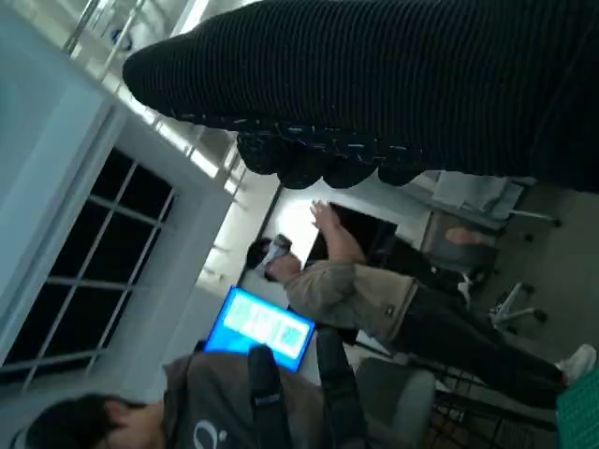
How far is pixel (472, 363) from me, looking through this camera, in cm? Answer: 122.2 centimeters
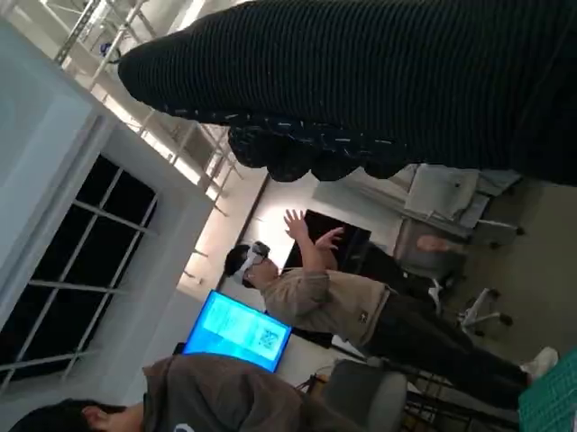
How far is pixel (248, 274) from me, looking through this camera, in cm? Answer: 158.2 centimeters
